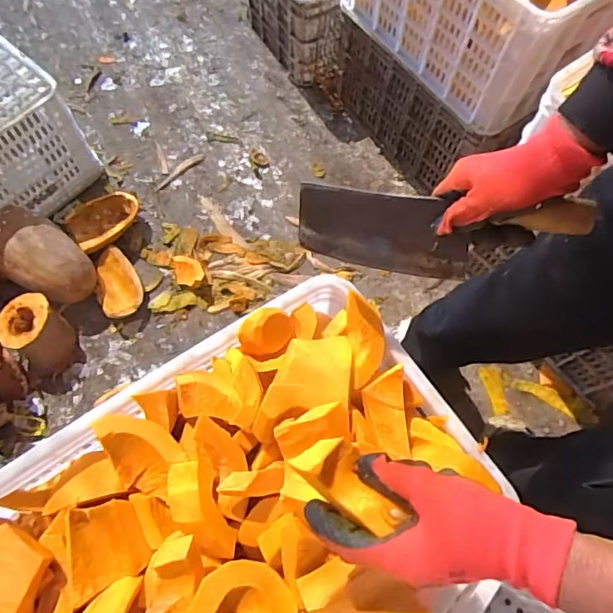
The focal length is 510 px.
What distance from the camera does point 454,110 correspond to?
3.592 ft

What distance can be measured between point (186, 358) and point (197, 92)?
1044 millimetres

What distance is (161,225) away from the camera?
1228 mm

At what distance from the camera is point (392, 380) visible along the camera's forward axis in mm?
547

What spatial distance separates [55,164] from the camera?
114.0cm

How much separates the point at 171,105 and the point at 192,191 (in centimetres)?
27.6

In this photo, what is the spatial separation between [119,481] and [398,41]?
103.1cm

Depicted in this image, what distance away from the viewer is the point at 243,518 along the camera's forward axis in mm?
506

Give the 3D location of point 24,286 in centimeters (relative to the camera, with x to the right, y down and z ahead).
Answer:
(-58.1, -4.2, 105.0)

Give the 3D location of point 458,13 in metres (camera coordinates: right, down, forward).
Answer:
(0.283, -0.544, 0.945)

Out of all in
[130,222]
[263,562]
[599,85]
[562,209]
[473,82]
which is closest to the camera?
[599,85]

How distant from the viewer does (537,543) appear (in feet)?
1.035

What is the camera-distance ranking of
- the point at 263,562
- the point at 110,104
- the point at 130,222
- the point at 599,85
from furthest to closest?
the point at 110,104, the point at 130,222, the point at 263,562, the point at 599,85

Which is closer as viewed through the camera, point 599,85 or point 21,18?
point 599,85

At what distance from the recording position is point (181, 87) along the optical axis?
4.536 ft

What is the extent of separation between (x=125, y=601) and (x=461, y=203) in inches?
18.65

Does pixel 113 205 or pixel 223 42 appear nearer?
pixel 113 205

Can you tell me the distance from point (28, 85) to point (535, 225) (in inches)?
39.95

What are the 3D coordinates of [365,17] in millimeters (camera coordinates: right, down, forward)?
(133, -646, 1138)

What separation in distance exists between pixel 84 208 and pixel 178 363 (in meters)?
0.775

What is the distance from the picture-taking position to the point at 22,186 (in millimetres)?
1103

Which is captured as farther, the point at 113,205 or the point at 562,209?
the point at 113,205

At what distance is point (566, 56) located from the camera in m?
0.948
